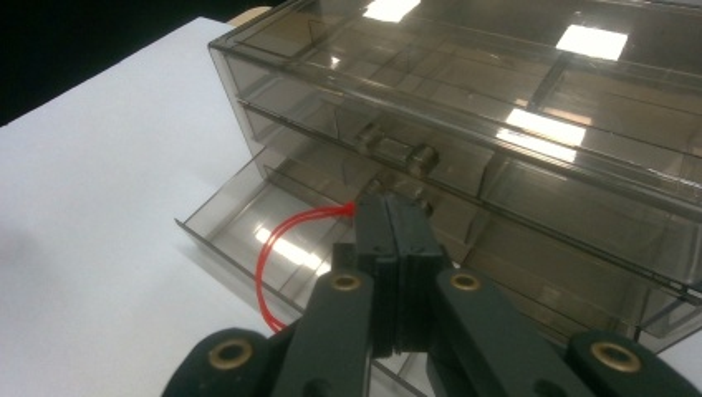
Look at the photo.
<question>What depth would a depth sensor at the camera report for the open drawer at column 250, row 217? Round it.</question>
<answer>about 9in</answer>
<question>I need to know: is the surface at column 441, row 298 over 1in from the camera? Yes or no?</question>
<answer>yes</answer>
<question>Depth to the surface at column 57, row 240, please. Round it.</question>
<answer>about 10in</answer>
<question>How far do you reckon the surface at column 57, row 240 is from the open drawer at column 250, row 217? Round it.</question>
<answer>about 5in</answer>
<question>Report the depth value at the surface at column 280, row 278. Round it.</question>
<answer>about 8in</answer>
